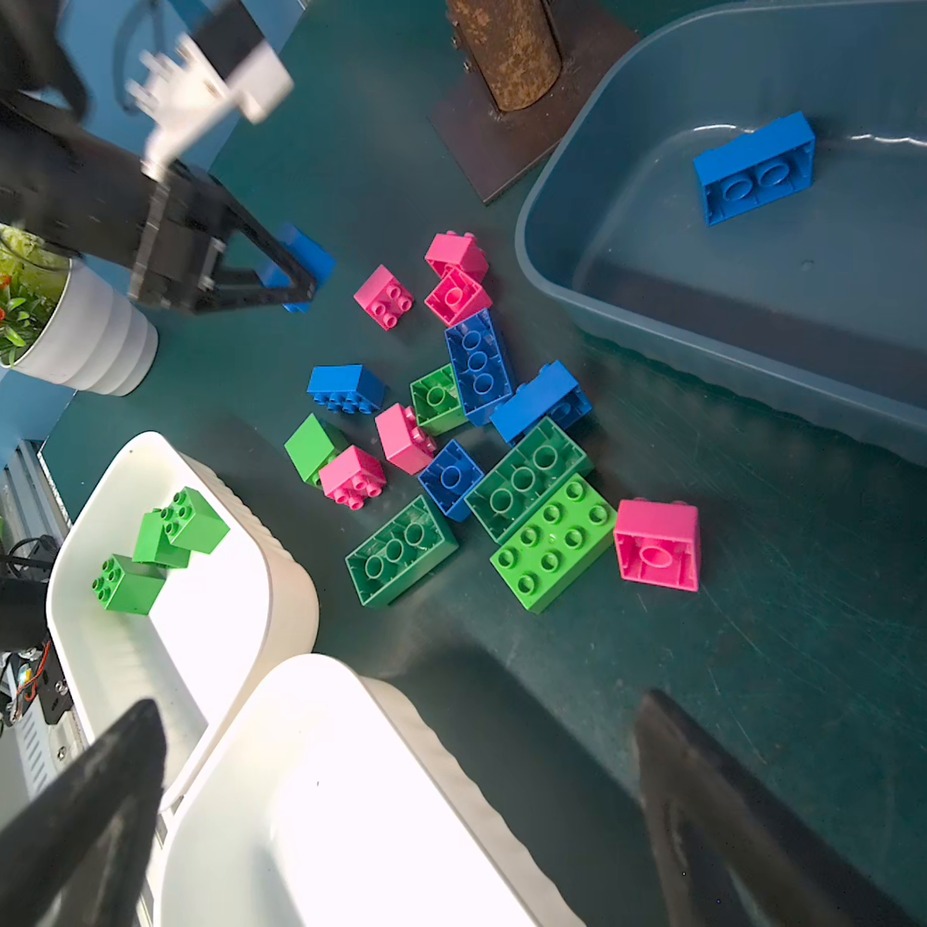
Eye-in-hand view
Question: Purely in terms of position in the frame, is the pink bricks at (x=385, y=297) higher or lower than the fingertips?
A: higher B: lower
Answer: A

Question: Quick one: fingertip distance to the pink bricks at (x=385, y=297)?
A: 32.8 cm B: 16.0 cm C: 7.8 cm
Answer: A

